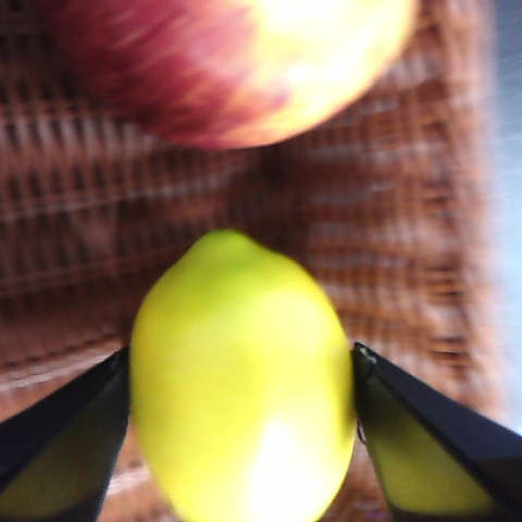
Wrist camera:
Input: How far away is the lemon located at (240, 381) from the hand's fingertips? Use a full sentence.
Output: The gap from the gripper tips to the lemon located at (240, 381) is around 3.1 cm.
